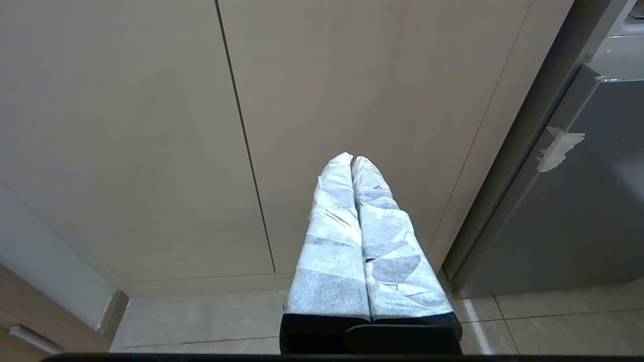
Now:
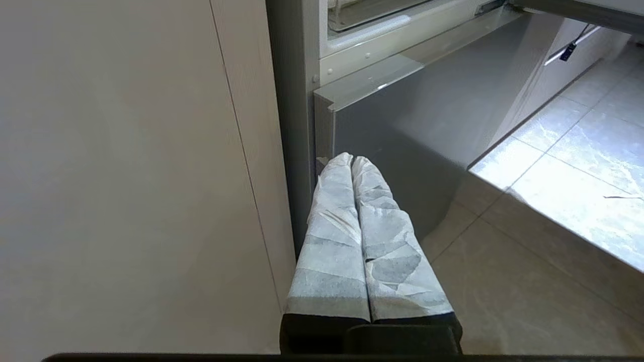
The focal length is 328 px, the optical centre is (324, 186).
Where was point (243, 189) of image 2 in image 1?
[372, 133]
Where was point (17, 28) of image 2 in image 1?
out of view
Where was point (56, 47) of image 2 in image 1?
out of view
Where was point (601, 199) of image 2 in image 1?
out of view
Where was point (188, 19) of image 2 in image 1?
out of view
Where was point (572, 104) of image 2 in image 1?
out of view
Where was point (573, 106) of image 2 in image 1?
out of view
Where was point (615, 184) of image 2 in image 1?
out of view
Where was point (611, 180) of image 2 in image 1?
out of view
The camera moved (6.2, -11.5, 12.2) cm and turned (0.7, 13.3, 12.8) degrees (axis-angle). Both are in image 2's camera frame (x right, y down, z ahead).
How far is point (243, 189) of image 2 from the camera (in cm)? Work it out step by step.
Same point in image 1: (372, 133)
Lens distortion: small
Corrected for the turn = (372, 133) rotated by (-0.7, -13.3, -12.8) degrees = (284, 136)
Shift in y = 136 - 189 = -53 px
Pixels from centre = 136 - 186 = -50 px
Depth = (focal length * move down - pixels from centre * move ahead) / shift = (328 * (-11.5) - (-50) * 12.2) / (-53) = (-3772 - (-610)) / (-53) = -3162 / (-53) = 59.7 cm
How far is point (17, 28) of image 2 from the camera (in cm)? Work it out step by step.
Same point in image 1: out of view, so can't triangulate
Depth: about 27.8 cm
